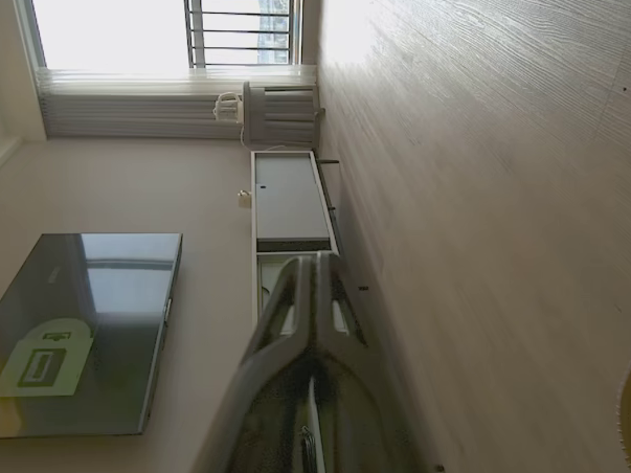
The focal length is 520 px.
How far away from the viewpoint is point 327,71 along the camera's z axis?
3.281 m

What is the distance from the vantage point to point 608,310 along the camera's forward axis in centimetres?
74.8

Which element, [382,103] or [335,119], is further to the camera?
[335,119]

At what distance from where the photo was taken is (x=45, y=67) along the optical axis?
3.883 metres

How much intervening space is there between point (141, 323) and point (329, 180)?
4.837 ft

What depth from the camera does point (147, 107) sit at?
379.0cm

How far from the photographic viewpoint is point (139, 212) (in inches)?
119.36

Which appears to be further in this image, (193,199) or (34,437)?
(193,199)

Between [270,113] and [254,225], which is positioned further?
[270,113]

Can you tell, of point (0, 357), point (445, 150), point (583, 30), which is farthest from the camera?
point (0, 357)

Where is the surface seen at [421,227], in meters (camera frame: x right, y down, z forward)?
(0.323, -0.028, 1.581)

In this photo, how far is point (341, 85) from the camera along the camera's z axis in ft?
9.132

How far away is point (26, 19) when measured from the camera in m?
3.577

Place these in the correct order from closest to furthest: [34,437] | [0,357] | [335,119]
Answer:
1. [34,437]
2. [0,357]
3. [335,119]

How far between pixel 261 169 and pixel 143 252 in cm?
73.0

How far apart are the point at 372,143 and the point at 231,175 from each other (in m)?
1.475

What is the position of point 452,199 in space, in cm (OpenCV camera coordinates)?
(35.0, -9.6, 131.7)

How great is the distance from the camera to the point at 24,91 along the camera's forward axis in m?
3.731

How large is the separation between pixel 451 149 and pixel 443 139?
6.6cm

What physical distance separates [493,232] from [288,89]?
2.731 metres

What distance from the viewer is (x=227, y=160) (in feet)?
11.703

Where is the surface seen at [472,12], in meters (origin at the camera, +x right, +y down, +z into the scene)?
(0.350, -0.499, 1.105)

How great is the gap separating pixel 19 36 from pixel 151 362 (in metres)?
2.844
